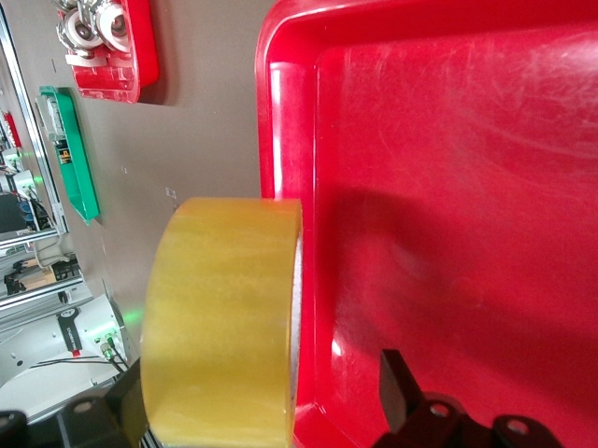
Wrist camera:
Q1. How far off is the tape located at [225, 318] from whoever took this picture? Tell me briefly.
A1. I'd estimate 11.8 centimeters.

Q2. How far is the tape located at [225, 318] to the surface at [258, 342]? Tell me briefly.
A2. approx 1.3 centimeters

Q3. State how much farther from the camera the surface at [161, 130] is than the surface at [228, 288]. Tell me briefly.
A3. 31.5 centimeters, approximately.

